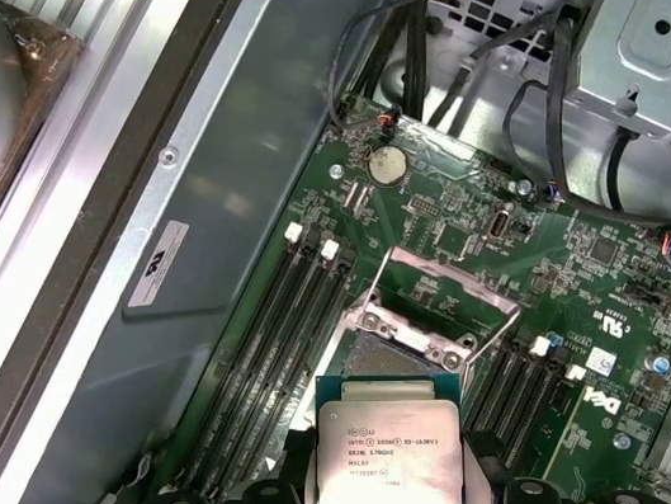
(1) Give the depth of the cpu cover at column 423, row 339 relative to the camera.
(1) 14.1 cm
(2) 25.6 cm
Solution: (2)
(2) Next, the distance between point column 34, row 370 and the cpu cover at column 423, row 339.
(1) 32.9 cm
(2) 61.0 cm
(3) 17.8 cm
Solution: (3)
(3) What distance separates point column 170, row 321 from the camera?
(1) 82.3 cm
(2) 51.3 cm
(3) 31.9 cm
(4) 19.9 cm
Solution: (4)
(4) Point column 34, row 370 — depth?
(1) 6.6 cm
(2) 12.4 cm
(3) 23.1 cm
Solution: (2)
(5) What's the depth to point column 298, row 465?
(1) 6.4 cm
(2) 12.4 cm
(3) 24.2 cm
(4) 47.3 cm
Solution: (2)
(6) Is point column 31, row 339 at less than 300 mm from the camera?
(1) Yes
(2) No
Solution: (1)
